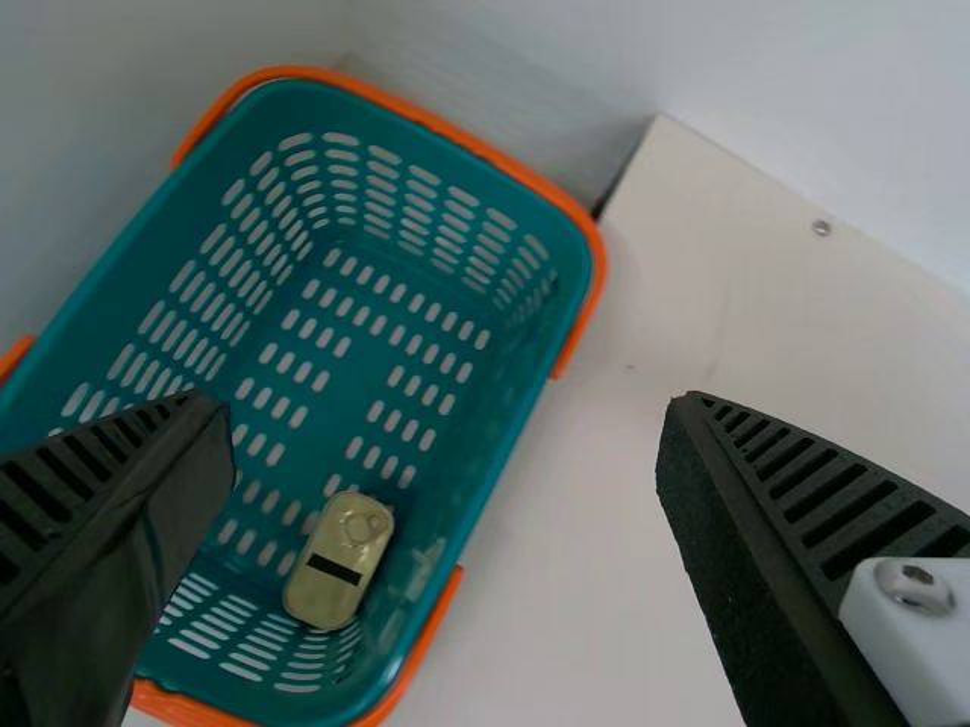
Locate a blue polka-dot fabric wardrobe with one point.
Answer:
This photo doesn't show any blue polka-dot fabric wardrobe.
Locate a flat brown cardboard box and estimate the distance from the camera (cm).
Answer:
I can't spot any flat brown cardboard box.
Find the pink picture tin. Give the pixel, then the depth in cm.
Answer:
I can't see the pink picture tin here.
Point to the gold tin, then give the depth in cm.
Answer:
x=338, y=559, 45.7 centimetres
Any basket in view?
Answer:
Yes.
